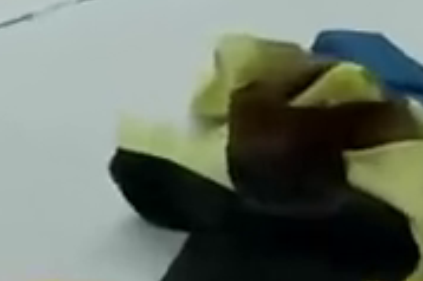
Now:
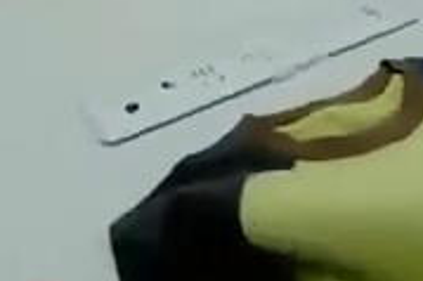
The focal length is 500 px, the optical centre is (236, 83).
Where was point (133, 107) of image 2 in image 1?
out of view
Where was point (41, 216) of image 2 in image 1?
out of view
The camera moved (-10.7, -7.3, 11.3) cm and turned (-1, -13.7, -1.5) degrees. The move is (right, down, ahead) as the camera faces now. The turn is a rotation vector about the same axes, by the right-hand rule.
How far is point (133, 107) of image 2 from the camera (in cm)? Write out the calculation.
Match in image 1: out of view, so can't triangulate
Depth by eye ≈ 34.5 cm
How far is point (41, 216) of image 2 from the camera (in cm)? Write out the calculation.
Match in image 1: out of view, so can't triangulate
Depth by eye ≈ 25.8 cm
